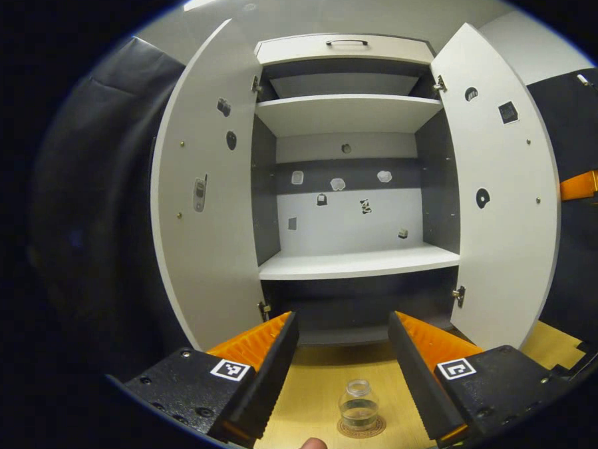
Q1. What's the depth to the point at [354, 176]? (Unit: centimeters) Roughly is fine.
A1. around 66 cm

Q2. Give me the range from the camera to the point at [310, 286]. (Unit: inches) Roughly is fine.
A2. around 27 in

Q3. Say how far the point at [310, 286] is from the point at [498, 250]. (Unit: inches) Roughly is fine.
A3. around 22 in

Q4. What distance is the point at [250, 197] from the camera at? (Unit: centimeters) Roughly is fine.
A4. around 44 cm

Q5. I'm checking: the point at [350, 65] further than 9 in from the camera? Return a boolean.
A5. true

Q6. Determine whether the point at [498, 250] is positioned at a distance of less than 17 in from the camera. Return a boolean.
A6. true

